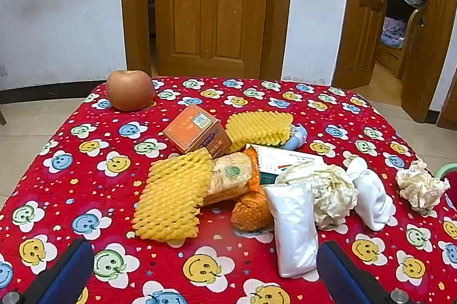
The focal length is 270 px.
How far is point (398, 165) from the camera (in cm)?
29.6
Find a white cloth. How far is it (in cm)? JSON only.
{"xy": [372, 195], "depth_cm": 20.1}
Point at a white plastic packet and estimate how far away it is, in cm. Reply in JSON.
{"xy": [292, 227], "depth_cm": 17.5}
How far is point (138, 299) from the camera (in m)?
0.17
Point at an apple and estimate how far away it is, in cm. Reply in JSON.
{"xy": [129, 90], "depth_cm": 36.7}
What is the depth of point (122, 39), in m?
1.45
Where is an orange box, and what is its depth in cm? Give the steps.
Position in the image: (197, 130)
Edges: (184, 153), (217, 119)
Span in pixels = √((217 − 184)² + (153 − 119)²) = 47 px
Real span ≈ 4.5 cm
Depth = focal length × real span ÷ span in pixels = 270 × 4.5 ÷ 47 = 25.9 cm
